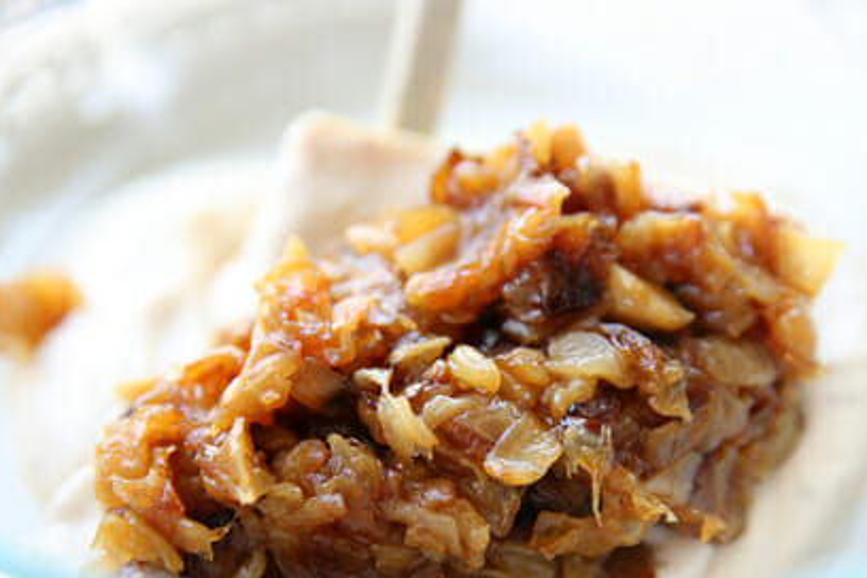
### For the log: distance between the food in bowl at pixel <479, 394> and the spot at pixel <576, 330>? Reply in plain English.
As the crow flies, the food in bowl at pixel <479, 394> to the spot at pixel <576, 330> is 1.9 centimetres.

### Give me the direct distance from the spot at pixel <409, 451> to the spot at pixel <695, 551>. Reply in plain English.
The spot at pixel <695, 551> lies at a distance from the spot at pixel <409, 451> of about 4.7 centimetres.

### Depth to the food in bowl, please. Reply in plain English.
The distance between the camera and the food in bowl comes out to 22.6 centimetres.

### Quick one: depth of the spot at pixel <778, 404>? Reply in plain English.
The distance from the camera to the spot at pixel <778, 404> is 25.3 centimetres.

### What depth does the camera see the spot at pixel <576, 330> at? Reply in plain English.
In this image, the depth of the spot at pixel <576, 330> is roughly 23.5 centimetres.

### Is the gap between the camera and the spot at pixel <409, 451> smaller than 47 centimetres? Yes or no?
Yes.

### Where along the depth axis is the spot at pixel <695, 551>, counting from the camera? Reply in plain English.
The spot at pixel <695, 551> sits 24.4 centimetres from the camera.

